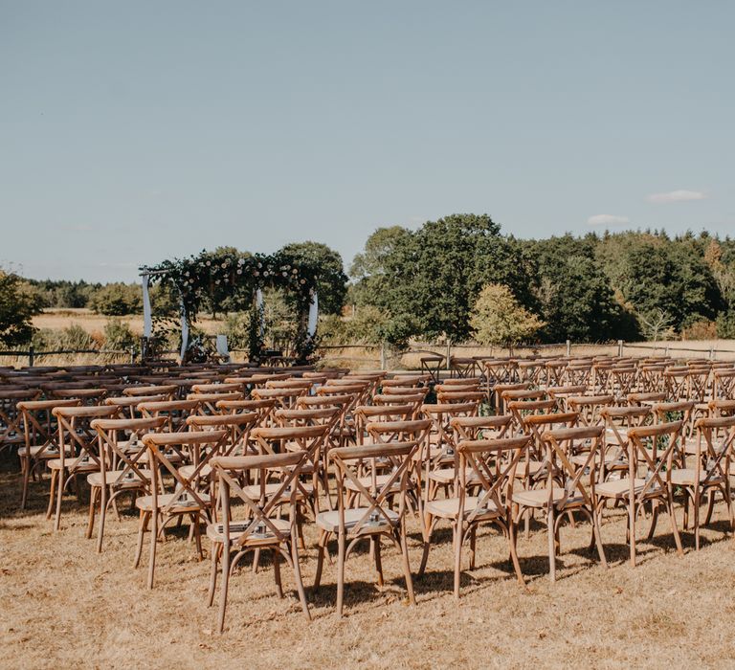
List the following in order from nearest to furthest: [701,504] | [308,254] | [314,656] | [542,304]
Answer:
[314,656], [701,504], [542,304], [308,254]

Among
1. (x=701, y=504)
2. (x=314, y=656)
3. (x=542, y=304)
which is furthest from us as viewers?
(x=542, y=304)

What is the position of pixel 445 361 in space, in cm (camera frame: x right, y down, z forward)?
(270, 91, 2489)

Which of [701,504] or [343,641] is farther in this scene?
[701,504]

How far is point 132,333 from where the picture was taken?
29766 millimetres

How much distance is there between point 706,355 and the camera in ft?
110

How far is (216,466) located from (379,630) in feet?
4.41

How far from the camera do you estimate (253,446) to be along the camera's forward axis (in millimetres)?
6891

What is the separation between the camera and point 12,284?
69.5 feet

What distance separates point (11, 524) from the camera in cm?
634

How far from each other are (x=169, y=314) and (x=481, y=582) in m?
14.4

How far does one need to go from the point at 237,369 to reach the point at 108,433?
20.5ft

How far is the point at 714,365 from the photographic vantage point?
13148 millimetres

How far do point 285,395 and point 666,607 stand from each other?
4.04 metres

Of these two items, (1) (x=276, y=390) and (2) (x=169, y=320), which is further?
(2) (x=169, y=320)

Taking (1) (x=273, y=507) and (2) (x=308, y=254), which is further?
(2) (x=308, y=254)

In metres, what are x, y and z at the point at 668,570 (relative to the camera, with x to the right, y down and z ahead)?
(2.17, 1.70, 5.18)

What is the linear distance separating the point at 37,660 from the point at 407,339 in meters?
28.1

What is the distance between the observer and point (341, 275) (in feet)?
241

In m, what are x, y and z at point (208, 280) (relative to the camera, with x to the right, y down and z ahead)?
(-3.85, -1.31, 17.36)

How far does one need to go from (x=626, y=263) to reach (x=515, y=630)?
59.1 m

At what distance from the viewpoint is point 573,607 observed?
4512mm

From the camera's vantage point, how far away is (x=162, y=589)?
4.81m
